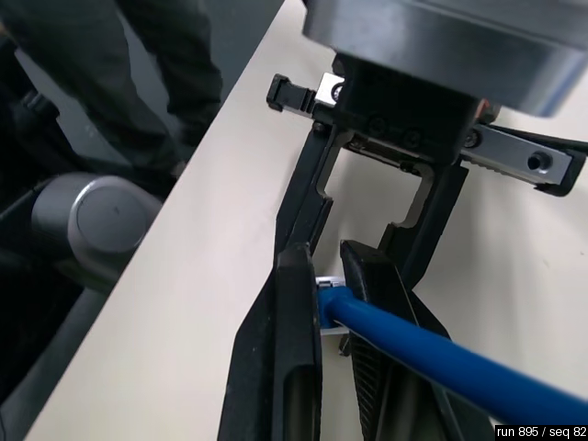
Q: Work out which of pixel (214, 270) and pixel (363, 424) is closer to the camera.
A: Pixel (363, 424).
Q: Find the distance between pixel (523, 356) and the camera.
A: ~13.5 centimetres.
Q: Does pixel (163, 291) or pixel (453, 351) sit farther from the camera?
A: Pixel (163, 291).
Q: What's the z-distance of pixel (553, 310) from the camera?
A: ~14.3 centimetres.
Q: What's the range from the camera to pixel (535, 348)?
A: ~13.6 centimetres.
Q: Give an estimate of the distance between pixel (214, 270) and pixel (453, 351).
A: ~12.1 centimetres.
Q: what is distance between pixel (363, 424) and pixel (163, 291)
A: ~10.7 centimetres.
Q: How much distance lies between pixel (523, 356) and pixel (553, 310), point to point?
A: ~2.4 centimetres.
